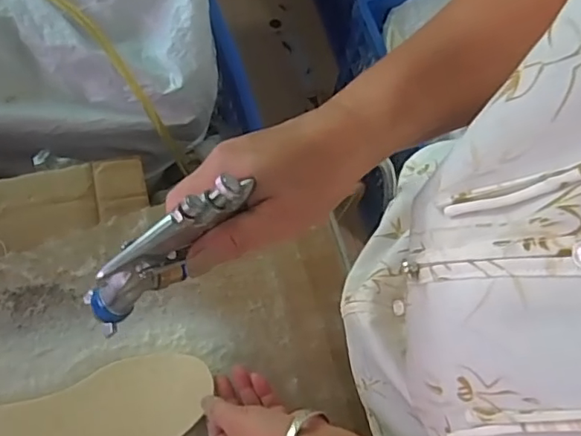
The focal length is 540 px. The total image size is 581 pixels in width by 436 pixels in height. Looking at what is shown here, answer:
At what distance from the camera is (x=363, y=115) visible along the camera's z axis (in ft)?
1.045

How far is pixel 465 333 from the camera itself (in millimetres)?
269

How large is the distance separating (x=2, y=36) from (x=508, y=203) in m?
0.628

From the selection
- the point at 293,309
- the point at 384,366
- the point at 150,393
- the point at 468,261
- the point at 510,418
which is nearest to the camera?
the point at 510,418

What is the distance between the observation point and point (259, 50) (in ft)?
5.222

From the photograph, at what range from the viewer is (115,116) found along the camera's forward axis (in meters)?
0.674

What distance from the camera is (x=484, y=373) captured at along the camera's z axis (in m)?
0.258

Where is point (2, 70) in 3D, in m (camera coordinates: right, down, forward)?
(-0.357, -0.182, 0.621)

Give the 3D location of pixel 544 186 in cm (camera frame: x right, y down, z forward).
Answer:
(10.7, -1.3, 25.7)

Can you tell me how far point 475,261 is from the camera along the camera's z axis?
0.889 ft

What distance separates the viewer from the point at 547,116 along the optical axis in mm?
259

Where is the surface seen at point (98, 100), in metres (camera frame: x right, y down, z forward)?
(-0.254, -0.153, 0.677)

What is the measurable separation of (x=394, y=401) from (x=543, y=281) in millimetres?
217

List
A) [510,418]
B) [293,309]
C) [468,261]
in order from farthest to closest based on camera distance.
[293,309]
[468,261]
[510,418]

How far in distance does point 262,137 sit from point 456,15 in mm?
148

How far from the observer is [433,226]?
295mm

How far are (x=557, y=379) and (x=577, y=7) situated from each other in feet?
0.499

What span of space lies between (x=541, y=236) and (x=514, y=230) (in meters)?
0.012

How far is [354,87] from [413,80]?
1.35 inches

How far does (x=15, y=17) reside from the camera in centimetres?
63.6

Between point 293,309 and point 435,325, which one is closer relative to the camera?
point 435,325

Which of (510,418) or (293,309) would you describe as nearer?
(510,418)
